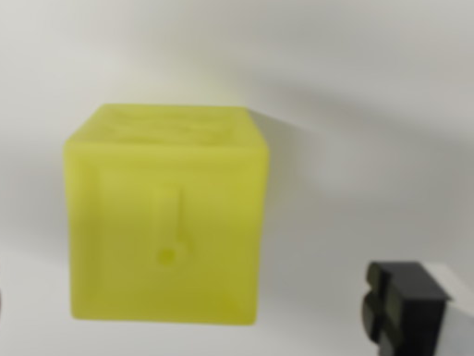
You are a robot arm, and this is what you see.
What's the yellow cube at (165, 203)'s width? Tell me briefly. Looks like 50 millimeters.
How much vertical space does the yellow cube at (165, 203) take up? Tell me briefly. I'd say 55 millimeters.
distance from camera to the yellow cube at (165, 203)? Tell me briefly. Maybe 120 millimeters.
